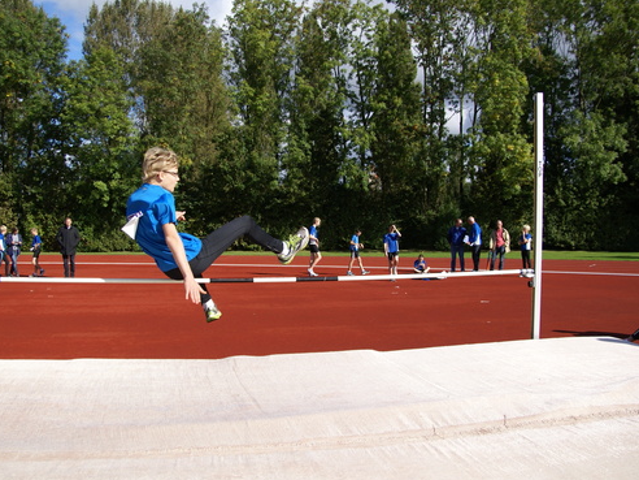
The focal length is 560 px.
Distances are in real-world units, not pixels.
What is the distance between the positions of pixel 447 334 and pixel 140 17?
47898 mm

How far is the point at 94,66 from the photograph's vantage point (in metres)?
32.8

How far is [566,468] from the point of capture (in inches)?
142

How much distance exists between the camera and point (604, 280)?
16.7m

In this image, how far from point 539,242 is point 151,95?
110 ft

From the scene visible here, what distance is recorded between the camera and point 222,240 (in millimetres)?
4510

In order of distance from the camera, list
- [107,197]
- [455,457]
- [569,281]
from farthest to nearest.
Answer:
[107,197] → [569,281] → [455,457]

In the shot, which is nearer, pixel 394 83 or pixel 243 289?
pixel 243 289

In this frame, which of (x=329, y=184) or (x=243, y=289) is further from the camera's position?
(x=329, y=184)

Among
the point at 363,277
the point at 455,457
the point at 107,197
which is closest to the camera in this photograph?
the point at 455,457

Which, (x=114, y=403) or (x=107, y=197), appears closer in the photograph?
(x=114, y=403)

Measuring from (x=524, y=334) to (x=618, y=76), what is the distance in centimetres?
3243

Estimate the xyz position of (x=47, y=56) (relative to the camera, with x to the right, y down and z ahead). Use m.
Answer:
(-17.30, -11.65, 34.68)

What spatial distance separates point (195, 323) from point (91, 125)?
26.3 metres

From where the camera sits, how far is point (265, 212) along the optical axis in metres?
33.8

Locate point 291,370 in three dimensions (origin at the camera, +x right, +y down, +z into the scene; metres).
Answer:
(-0.26, 1.17, 5.11)

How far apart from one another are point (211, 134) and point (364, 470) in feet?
117

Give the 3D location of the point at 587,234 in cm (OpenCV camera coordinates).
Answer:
(1545, -32, 3313)

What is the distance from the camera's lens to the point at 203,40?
38.8 meters

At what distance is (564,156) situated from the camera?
34.5m

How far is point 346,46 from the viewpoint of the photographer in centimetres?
3495

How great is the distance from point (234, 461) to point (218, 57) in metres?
35.7

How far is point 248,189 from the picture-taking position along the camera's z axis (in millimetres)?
33617
